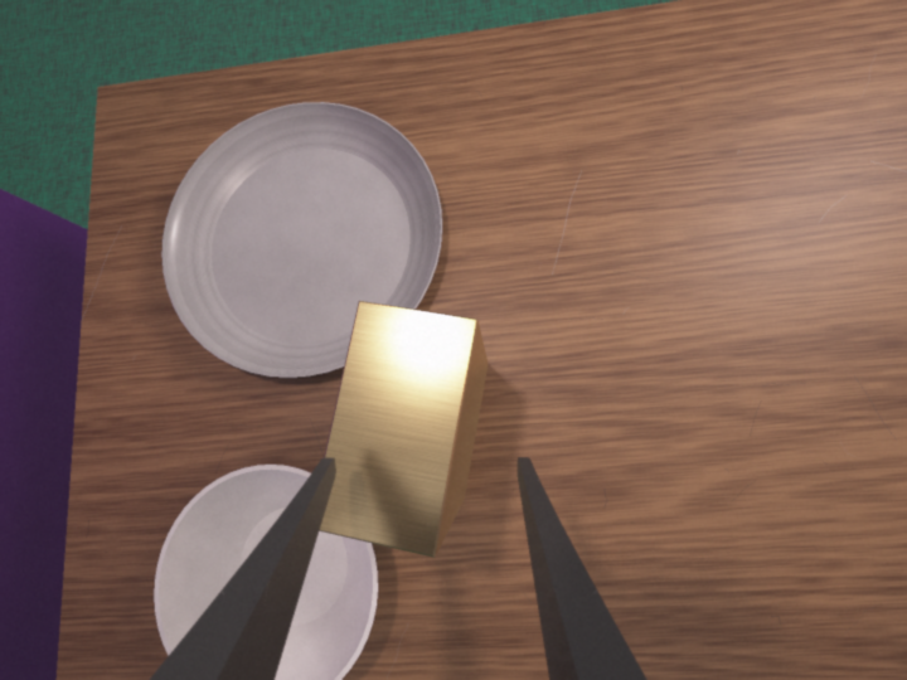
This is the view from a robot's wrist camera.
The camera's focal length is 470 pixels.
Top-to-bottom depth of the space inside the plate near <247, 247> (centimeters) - 1.8 centimetres
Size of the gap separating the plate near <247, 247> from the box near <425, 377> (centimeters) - 1.4 centimetres
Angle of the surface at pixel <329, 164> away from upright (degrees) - 90°
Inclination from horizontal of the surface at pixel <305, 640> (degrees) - 51°
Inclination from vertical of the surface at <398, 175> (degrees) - 61°
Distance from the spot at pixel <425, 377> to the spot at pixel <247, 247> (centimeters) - 23.3 centimetres
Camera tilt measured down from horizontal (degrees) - 78°
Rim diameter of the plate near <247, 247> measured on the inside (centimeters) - 19.7 centimetres
